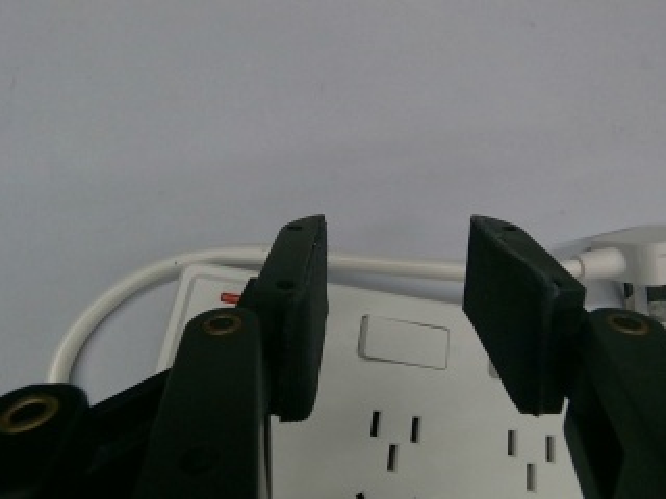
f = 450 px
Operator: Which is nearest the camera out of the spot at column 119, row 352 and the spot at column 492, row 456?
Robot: Between the spot at column 119, row 352 and the spot at column 492, row 456, the one that comes first in depth is the spot at column 492, row 456.
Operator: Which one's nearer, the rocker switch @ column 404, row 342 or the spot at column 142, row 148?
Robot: When the rocker switch @ column 404, row 342 and the spot at column 142, row 148 are compared by distance to the camera, the closer is the rocker switch @ column 404, row 342.
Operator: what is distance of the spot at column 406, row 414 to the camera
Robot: The camera's distance to the spot at column 406, row 414 comes out to 14.0 centimetres.
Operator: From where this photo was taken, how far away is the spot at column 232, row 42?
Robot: Measured from the camera, the spot at column 232, row 42 is 21.8 centimetres away.
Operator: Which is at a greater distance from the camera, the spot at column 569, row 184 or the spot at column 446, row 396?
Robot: Of the spot at column 569, row 184 and the spot at column 446, row 396, the more remote from the camera is the spot at column 569, row 184.
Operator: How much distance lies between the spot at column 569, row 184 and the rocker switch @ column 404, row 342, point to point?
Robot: The real-world distance between the spot at column 569, row 184 and the rocker switch @ column 404, row 342 is approximately 11.8 centimetres.
